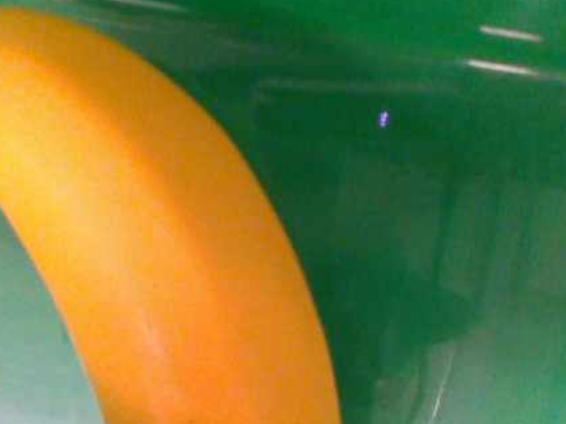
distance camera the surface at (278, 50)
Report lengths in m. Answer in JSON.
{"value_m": 0.168}
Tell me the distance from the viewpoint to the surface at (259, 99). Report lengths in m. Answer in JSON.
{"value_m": 0.169}
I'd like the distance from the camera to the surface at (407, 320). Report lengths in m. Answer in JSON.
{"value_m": 0.175}
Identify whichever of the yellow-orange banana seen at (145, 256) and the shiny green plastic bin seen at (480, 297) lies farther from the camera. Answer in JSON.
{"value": "shiny green plastic bin"}
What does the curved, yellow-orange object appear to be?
A banana
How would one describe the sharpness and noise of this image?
Slightly blurry and grainy
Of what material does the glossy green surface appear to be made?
Shiny plastic
